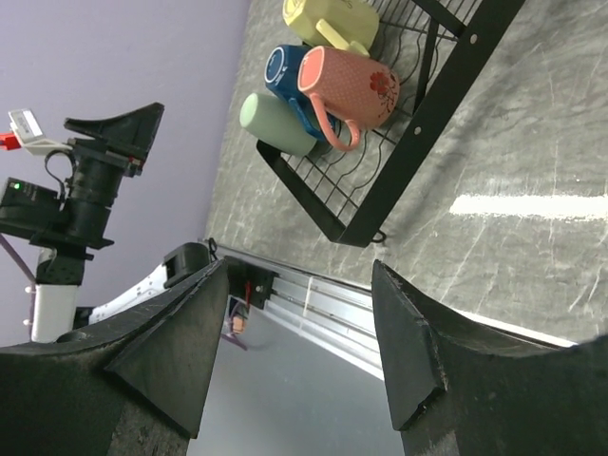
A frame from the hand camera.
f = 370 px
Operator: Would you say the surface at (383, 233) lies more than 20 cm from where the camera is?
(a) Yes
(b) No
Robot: a
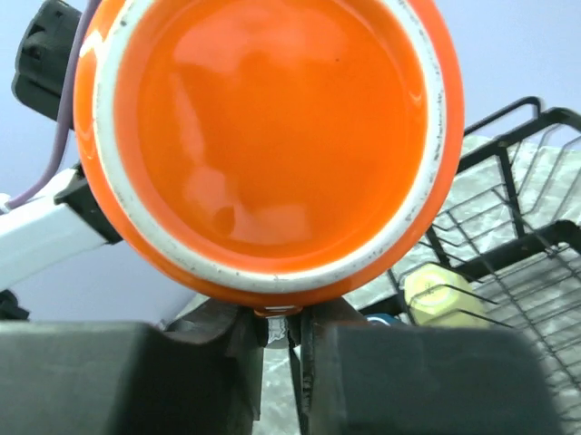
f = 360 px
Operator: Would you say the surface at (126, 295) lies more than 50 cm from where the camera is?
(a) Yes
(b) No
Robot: a
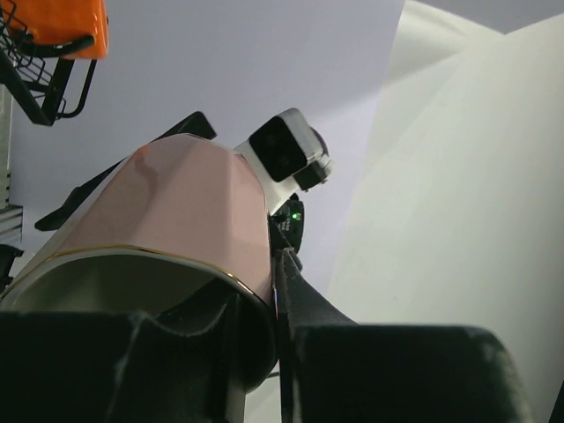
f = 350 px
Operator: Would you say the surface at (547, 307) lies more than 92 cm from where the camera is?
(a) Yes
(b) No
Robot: a
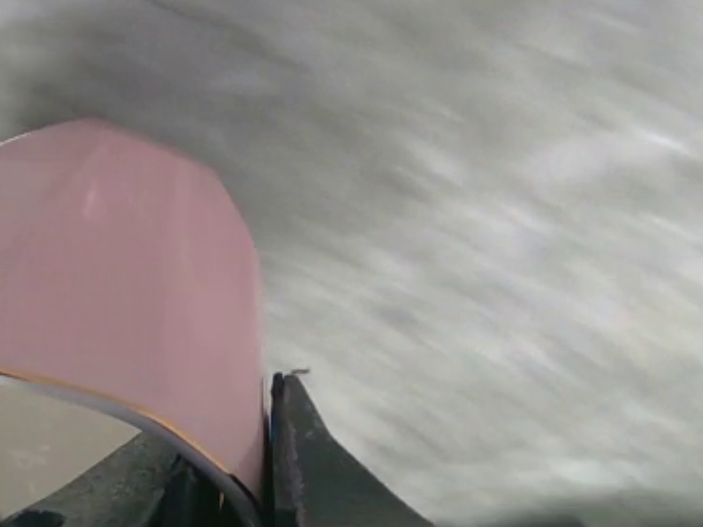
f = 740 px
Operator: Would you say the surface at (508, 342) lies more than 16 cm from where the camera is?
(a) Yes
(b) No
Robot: a
